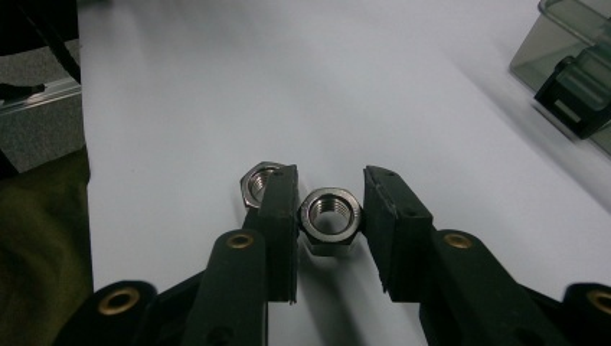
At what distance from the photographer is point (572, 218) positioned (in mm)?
119

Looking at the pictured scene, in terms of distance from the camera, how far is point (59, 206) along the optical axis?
0.597 ft

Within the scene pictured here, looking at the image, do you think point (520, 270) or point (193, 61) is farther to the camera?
point (193, 61)

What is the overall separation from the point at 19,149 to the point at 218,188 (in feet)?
3.715

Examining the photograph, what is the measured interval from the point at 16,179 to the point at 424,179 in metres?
0.254

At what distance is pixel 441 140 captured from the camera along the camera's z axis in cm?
14.1

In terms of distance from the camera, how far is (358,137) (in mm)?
143

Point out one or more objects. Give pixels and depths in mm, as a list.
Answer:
- steel hex nut [330,214]: 97 mm
- box [577,94]: 124 mm

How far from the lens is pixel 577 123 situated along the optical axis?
131mm

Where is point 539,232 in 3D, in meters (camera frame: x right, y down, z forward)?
(0.088, 0.023, 0.117)

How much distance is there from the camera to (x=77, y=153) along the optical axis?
0.740 ft

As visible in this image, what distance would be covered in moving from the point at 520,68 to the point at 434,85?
0.140 ft

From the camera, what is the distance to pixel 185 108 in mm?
157

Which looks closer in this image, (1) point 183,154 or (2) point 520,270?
(2) point 520,270

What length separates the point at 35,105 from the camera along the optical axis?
1.002m

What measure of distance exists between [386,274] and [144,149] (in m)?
0.122

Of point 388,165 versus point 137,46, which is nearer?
point 388,165

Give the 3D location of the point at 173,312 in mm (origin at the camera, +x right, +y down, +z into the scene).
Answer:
(-26, 28, 62)
